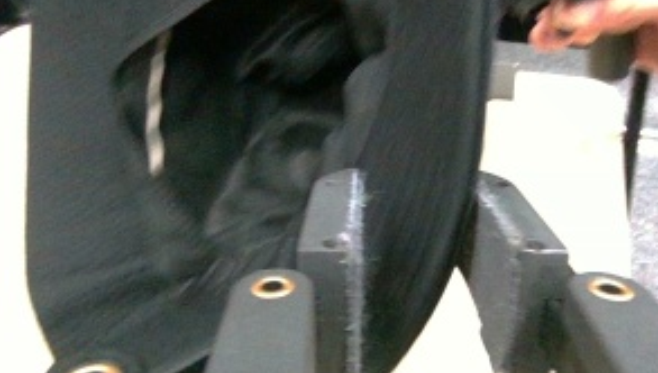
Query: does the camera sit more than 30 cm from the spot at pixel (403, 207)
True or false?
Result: false
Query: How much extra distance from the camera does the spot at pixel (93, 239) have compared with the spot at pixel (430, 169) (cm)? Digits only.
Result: 10.5
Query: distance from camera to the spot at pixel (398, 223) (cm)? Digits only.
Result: 10.6
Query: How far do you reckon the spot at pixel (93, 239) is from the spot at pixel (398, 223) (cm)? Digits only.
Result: 14.8
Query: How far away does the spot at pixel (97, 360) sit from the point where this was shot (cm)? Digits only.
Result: 6.3
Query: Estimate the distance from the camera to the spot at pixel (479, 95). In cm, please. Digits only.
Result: 9.1
